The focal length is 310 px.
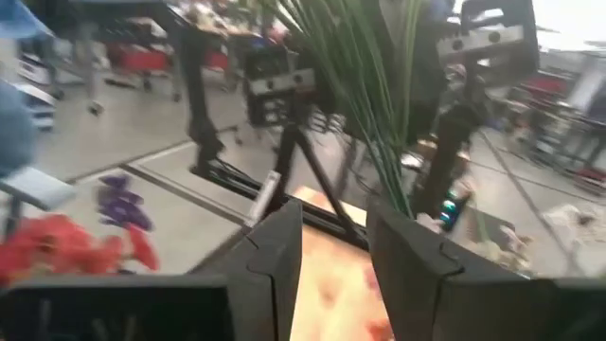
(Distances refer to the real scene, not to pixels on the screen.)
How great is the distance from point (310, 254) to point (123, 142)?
263.9 centimetres

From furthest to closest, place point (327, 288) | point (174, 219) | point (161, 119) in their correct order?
point (161, 119) > point (174, 219) > point (327, 288)

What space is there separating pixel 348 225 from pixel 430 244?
71.8 centimetres

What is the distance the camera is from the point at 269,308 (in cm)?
6.1

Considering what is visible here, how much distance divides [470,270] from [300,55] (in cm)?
17.5

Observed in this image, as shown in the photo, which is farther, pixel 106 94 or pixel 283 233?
pixel 106 94

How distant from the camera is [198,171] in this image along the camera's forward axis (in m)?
0.893

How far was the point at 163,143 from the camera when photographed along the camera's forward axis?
2.912 m

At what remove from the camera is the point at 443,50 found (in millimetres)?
189

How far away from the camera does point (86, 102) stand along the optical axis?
3374 mm

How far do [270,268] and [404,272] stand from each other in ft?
0.112

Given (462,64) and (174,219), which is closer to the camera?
(462,64)

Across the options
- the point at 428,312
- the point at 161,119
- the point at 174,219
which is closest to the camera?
the point at 428,312

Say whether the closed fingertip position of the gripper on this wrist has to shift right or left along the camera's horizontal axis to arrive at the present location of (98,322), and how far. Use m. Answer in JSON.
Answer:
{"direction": "left", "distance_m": 0.034}

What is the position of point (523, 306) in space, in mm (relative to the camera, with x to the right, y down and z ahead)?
(29, 18, 40)

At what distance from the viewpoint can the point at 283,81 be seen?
0.703 ft

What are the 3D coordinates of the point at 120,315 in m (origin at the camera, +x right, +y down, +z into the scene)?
(-0.021, 0.017, 0.034)

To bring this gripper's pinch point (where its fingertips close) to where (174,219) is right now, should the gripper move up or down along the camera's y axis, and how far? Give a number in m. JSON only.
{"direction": "down", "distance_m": 0.309}

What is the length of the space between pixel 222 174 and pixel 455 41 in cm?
79.6

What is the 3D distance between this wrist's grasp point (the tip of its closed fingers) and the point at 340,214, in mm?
686

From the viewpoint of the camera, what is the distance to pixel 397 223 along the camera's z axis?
8.6cm

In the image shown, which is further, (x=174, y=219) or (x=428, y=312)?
(x=174, y=219)

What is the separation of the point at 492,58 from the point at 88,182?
2.491m

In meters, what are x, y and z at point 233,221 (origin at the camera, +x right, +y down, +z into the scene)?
(-0.466, 0.360, 2.105)

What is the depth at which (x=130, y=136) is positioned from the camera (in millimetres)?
2873

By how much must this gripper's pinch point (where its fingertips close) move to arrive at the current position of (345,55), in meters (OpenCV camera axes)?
(0.016, -0.088, 0.079)

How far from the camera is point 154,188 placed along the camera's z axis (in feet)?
7.388
